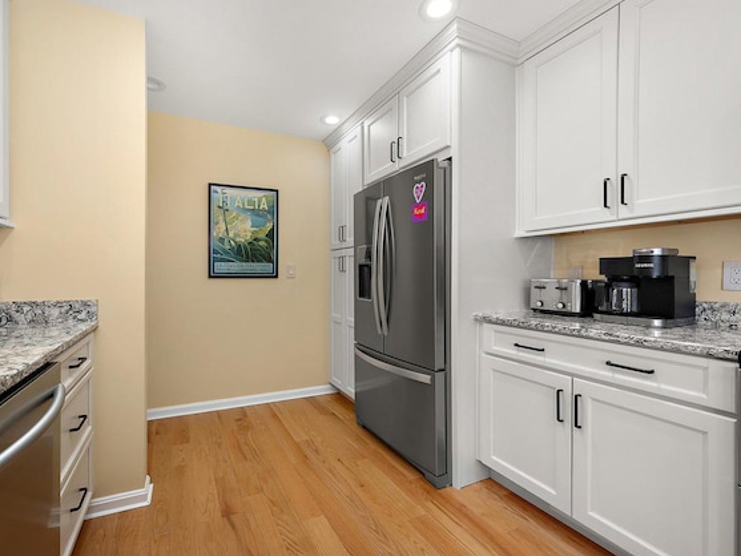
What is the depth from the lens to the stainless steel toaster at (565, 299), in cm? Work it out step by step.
Opposite edges: (529, 296), (594, 298)
Physical size across the view ≈ 32.9 cm
Size in pixels = sqrt((594 - 529)^2 + (298 - 296)^2) = 65 px
Focal length ≈ 360 px
Depth = focal length * physical size / size in pixels = 360 * 32.9 / 65 = 182.2 cm
